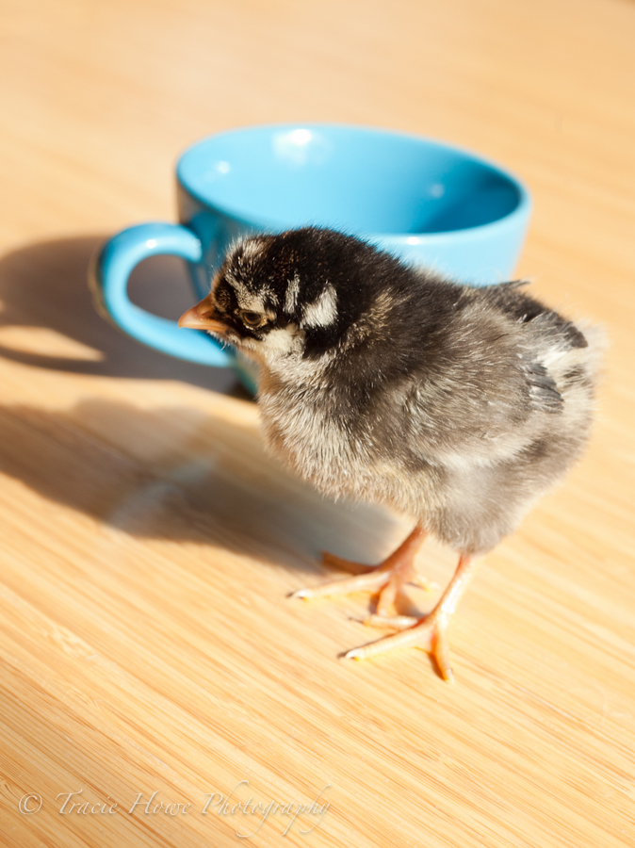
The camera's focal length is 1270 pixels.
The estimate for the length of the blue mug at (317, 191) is 12.5 cm.
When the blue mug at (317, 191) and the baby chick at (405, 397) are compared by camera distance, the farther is the blue mug.
